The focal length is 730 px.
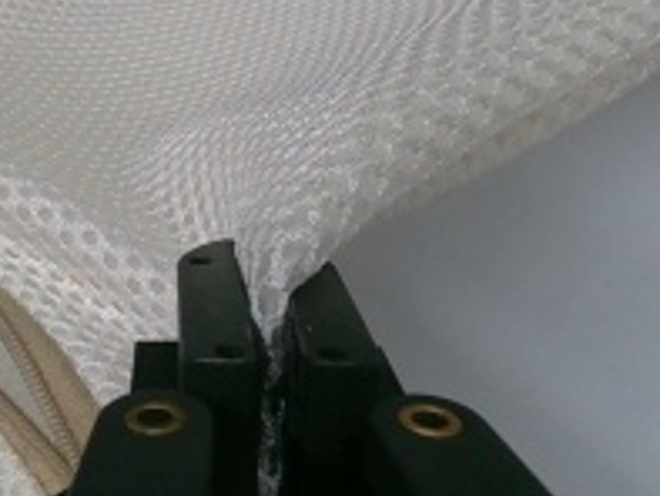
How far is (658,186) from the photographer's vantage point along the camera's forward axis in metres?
0.192

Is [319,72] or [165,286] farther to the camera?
[319,72]

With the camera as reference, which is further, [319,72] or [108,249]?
[319,72]

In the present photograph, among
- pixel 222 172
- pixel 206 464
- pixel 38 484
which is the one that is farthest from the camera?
pixel 222 172

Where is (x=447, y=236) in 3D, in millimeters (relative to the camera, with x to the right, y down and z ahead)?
(28, -3, 191)

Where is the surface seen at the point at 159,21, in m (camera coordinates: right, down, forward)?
(-0.052, -0.069, 0.219)

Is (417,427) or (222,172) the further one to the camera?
(222,172)

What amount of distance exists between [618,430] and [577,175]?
6.4 centimetres

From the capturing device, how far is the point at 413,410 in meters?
0.074

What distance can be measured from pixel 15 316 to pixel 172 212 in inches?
1.92

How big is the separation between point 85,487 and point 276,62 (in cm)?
16.6

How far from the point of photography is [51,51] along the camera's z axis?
8.26 inches

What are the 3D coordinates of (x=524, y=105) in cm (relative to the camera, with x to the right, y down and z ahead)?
(3.0, -2.3, 12.6)

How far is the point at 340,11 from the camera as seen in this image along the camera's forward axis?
0.703 feet

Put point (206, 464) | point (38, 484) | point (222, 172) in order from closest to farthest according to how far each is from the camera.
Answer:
1. point (206, 464)
2. point (38, 484)
3. point (222, 172)

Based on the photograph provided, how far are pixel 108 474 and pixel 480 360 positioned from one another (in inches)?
4.98

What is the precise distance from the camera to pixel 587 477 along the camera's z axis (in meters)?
0.163

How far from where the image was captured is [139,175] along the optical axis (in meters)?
0.175

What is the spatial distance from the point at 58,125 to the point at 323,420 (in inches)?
5.61

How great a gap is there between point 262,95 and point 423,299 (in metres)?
0.070

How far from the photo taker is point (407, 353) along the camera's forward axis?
7.01 inches

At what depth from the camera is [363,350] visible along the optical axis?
3.19 inches

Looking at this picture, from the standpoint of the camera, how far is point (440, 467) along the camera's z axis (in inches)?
2.61
